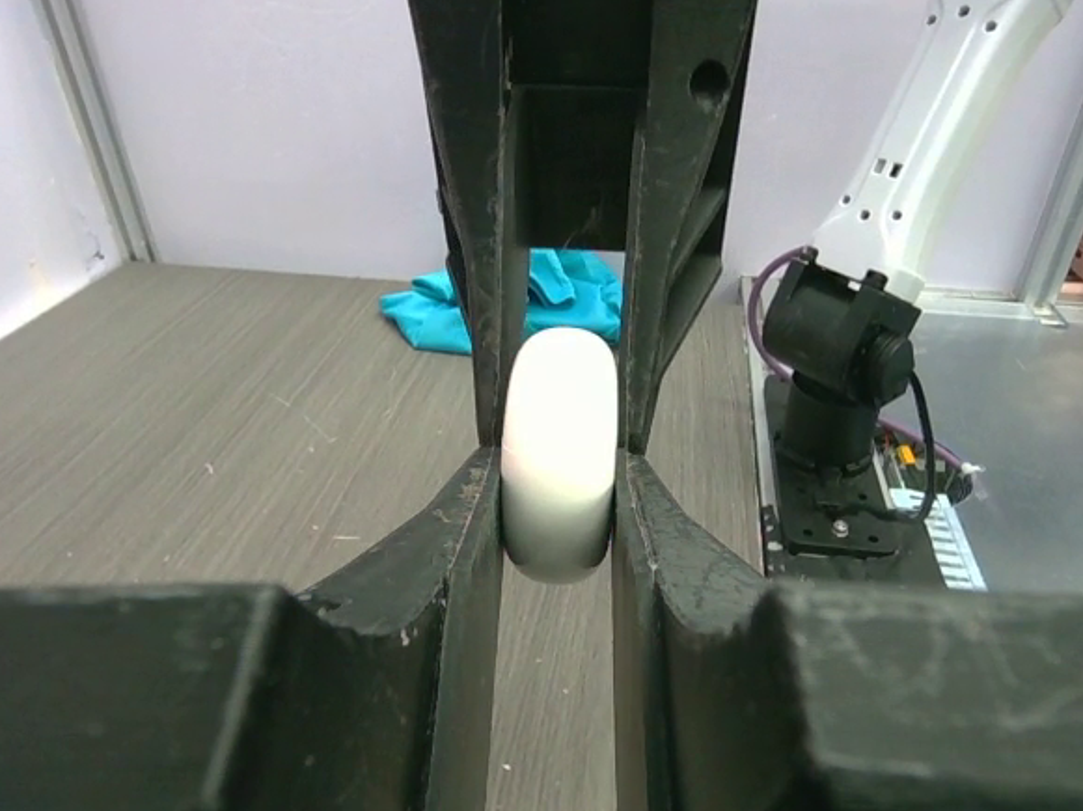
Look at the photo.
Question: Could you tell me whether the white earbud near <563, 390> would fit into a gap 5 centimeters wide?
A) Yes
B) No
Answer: A

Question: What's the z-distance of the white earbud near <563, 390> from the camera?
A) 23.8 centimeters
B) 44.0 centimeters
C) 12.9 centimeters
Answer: C

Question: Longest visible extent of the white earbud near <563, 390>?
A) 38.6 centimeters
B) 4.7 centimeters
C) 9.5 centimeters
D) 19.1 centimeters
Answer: B

